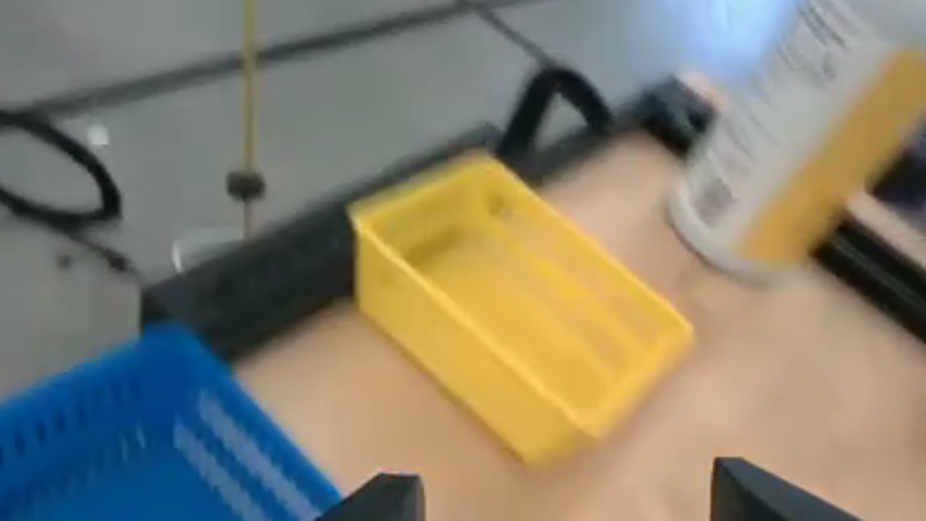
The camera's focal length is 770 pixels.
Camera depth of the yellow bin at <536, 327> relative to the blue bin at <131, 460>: farther.
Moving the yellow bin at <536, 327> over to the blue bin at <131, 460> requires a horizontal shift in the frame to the left.
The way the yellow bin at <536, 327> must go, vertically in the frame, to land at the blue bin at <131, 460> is down.
